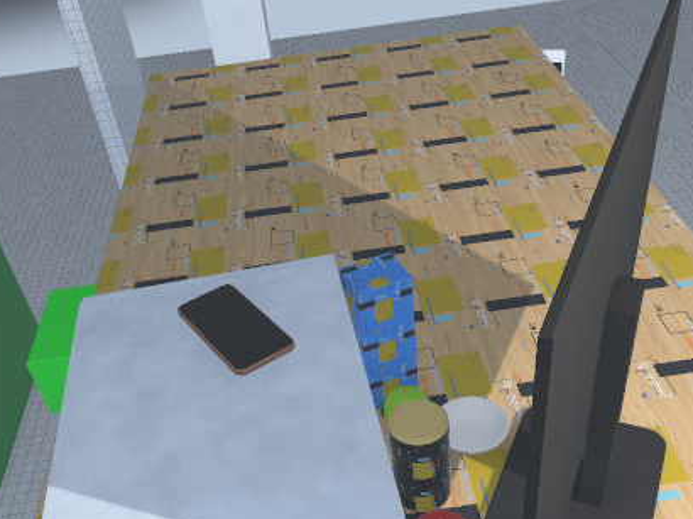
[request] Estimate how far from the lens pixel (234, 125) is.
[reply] about 176.4 cm
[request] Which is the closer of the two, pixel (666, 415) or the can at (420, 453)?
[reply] the can at (420, 453)
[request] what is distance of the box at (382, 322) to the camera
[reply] about 90.9 cm
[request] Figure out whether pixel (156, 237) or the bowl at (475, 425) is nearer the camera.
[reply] the bowl at (475, 425)
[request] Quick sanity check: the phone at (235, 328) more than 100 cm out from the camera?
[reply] no
